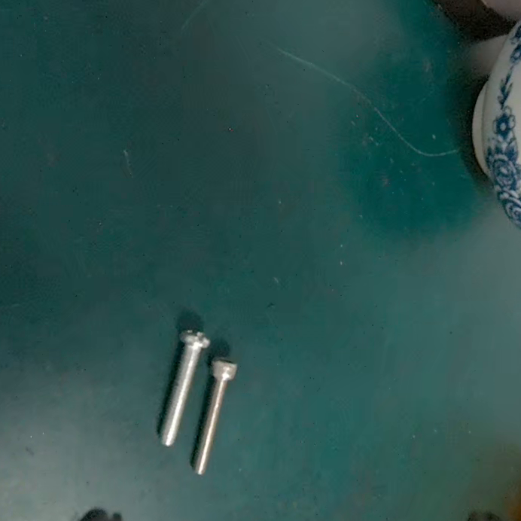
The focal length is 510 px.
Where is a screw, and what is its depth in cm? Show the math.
Pixel: (193, 341)
Endpoints: (175, 441), (196, 331)
Size in pixels = sqrt((196 - 175)^2 + (441 - 331)^2) = 112 px
Real size: about 3.2 cm
Distance from the camera = focal length * real size / size in pixels = 510 * 3.2 / 112 = 14.6 cm
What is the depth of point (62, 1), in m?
0.13
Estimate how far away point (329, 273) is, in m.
0.18
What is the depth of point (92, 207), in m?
0.14
